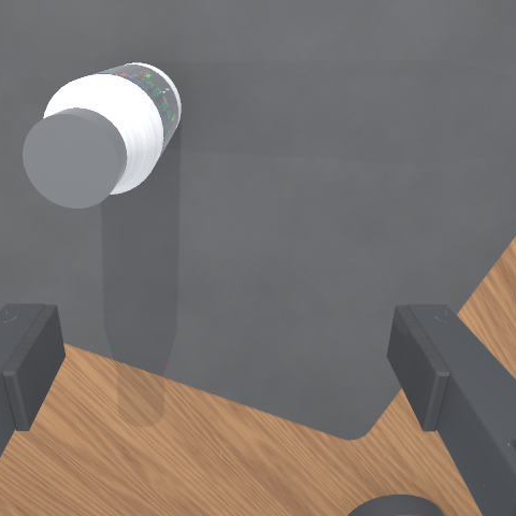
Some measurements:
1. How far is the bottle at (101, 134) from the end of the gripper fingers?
7.7 cm
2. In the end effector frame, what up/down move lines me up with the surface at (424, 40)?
5.6 cm up
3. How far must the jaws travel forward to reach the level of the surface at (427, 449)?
18.2 cm
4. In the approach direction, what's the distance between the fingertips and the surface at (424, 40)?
18.2 cm
